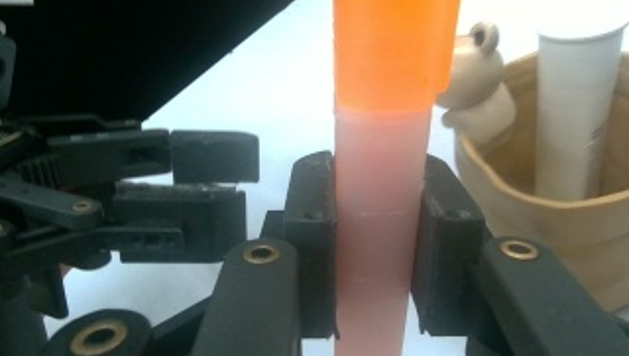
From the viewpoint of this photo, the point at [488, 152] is 6 in away.
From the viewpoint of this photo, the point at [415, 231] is 3 in away.
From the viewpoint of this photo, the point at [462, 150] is 6 in away.
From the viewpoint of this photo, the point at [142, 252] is 5 in away.
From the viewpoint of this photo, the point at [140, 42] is 32 in away.
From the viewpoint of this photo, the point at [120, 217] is 5 in away.
